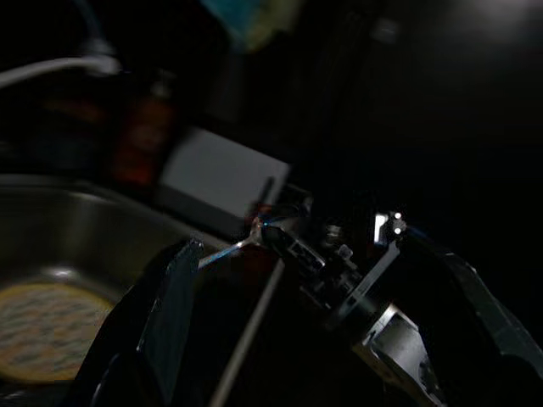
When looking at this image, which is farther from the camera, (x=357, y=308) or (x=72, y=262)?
(x=72, y=262)

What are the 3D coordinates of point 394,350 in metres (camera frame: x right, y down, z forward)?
(0.092, 0.115, 0.258)

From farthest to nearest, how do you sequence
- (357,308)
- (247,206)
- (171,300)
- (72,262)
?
1. (247,206)
2. (72,262)
3. (357,308)
4. (171,300)

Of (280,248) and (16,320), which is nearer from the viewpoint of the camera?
(280,248)

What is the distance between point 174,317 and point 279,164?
858mm

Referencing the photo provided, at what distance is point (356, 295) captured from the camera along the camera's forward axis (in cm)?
26.2

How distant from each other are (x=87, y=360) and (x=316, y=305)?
21.9cm

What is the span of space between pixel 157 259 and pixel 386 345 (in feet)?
0.746

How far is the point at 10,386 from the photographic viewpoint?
0.440 meters

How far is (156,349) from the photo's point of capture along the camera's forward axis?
0.069 metres

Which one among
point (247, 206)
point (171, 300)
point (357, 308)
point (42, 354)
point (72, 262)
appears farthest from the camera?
point (247, 206)

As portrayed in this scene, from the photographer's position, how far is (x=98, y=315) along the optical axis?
61.3 cm

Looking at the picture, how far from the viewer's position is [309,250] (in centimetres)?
27.3

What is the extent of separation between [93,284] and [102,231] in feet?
0.348

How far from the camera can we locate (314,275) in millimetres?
266

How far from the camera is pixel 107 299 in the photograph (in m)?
0.662

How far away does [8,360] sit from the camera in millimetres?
462

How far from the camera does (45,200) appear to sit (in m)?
0.615

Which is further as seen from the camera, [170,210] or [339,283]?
[170,210]

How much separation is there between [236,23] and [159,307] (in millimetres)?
566

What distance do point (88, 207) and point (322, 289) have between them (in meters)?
0.592

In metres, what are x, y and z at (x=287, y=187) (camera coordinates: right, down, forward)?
(0.035, -0.033, 0.925)

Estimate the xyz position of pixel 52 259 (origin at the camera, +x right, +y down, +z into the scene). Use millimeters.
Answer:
(-431, 115, 658)
